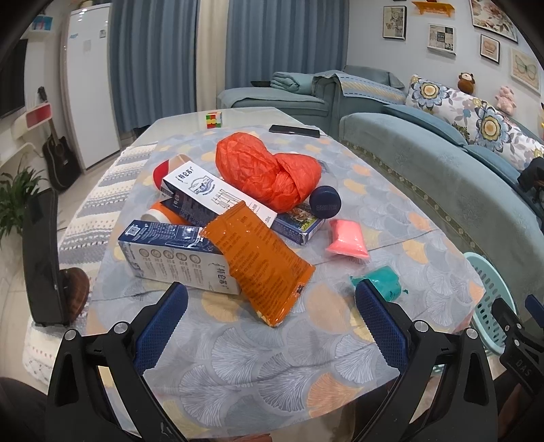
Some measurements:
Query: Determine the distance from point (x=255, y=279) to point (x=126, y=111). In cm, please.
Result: 248.7 centimetres.
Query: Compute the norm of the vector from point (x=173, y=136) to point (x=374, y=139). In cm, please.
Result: 102.0 centimetres.
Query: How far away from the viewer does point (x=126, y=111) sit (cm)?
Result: 161.7 centimetres.
